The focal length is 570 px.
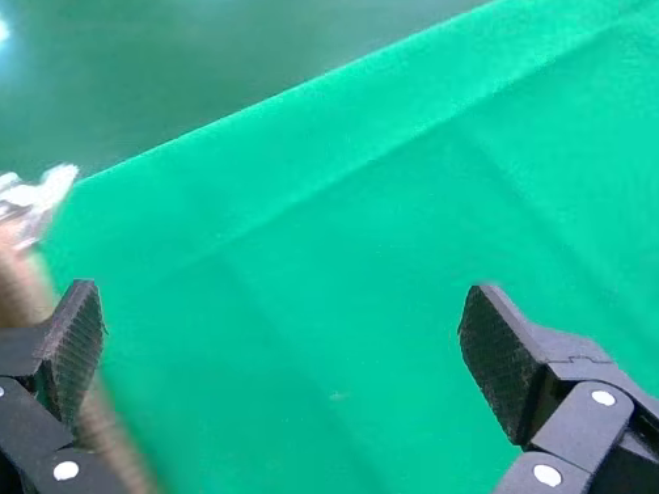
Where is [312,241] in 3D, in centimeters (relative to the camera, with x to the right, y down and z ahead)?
(-1.5, -0.4, 45.6)

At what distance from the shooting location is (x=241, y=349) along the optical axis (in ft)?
1.34

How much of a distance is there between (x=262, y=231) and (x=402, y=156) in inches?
5.76

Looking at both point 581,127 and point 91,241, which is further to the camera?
point 581,127

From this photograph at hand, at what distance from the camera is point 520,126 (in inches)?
22.06

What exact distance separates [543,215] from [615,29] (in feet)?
0.82

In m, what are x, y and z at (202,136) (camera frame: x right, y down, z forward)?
(-0.103, -0.089, 0.456)

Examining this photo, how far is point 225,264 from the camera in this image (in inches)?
16.81

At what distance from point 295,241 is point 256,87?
0.14 m

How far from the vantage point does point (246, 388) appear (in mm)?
402

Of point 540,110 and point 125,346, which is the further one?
point 540,110

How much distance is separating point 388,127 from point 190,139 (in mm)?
174

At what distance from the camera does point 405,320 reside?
460 millimetres

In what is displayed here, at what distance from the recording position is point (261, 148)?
0.47 metres

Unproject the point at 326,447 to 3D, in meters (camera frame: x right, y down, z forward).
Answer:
(-0.003, 0.144, 0.407)

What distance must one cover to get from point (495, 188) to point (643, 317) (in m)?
0.17

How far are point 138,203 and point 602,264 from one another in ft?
1.32

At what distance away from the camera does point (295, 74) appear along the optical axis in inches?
20.00

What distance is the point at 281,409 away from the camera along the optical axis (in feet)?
1.33

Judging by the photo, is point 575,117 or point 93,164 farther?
point 575,117

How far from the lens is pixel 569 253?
0.53 metres
